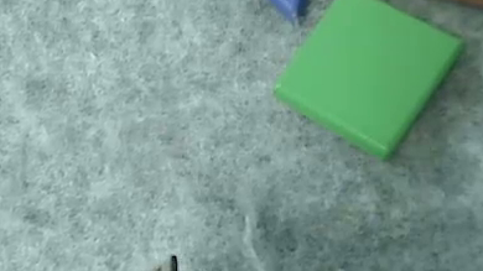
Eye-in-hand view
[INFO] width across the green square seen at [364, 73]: 0.03 metres
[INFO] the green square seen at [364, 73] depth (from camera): 0.14 metres
